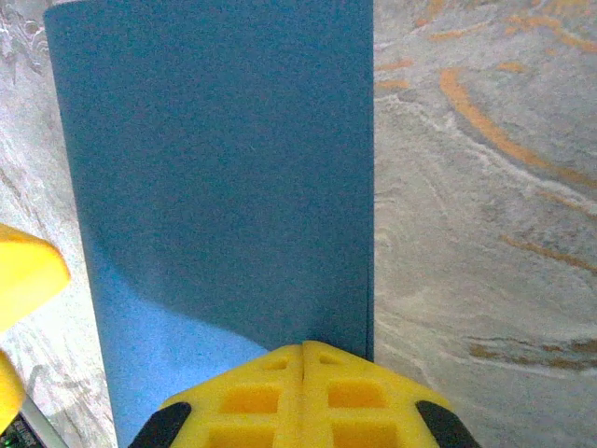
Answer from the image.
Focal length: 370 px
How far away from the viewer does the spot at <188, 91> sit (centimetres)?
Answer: 8.9 centimetres
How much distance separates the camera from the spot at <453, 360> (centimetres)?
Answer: 7.0 centimetres
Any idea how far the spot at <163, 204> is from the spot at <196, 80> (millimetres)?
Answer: 34 millimetres
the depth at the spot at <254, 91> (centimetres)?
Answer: 8.1 centimetres
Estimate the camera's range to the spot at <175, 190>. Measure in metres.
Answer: 0.097 metres
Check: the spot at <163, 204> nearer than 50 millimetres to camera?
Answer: no
